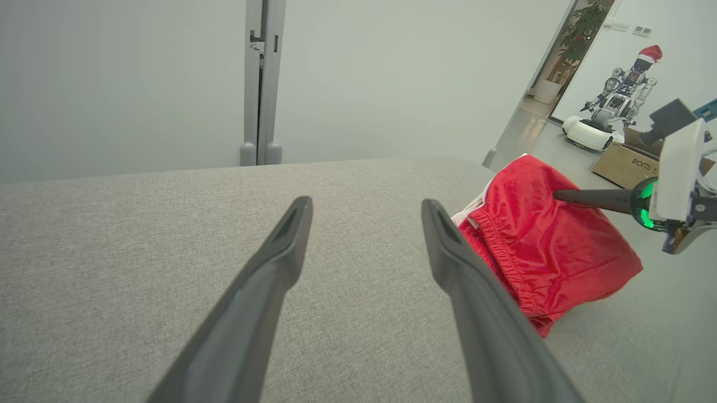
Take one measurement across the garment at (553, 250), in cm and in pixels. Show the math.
Real size: about 16.2 cm
Endpoints: (496, 176), (592, 300)
Apparent size = sqrt((592 - 496)^2 + (300 - 176)^2) = 157 px
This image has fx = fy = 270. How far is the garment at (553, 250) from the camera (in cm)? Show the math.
Distance = focal length * real size / apparent size = 270 * 16.2 / 157 = 27.9 cm
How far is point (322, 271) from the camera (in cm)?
25.3
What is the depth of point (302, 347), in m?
0.194
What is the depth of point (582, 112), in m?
3.113
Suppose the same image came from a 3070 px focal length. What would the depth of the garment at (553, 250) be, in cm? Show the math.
Distance = focal length * real size / apparent size = 3070 * 16.2 / 157 = 316.8 cm
